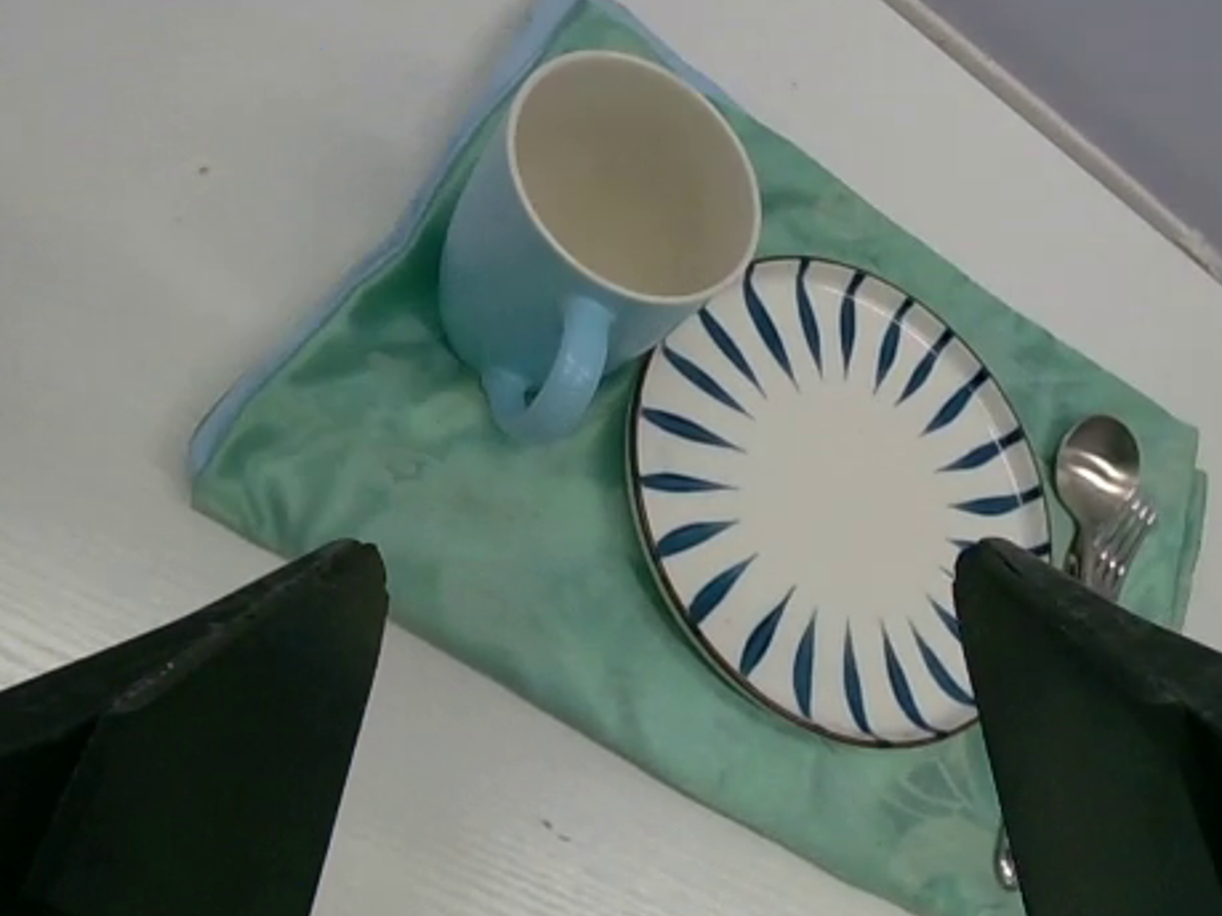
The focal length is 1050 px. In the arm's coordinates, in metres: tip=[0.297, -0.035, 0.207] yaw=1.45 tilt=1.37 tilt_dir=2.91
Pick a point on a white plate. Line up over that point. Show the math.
White plate: pixel (823, 446)
Spot straight below the gripper: (365, 759)
Error right in the picture ≈ 0.160 m
Error up in the picture ≈ 0.132 m
Picture right, in the arm's axes = (cos(yaw), sin(yaw)) = (cos(1.45), sin(1.45)) = (0.121, 0.993)
Picture up, in the arm's axes = (-sin(yaw), cos(yaw)) = (-0.993, 0.121)
Move = error right × picture right + error up × picture up = 0.160 × (0.121, 0.993) + 0.132 × (-0.993, 0.121) = (-0.112, 0.175) m
New position = tip + move = (0.297, -0.035) + (-0.112, 0.175) = (0.185, 0.140) m
Length of the move = √((-0.112)² + 0.175²) = 0.208 m
Lined up before the move (within 0.02 m)? 0.208 ≥ 0.02, so no
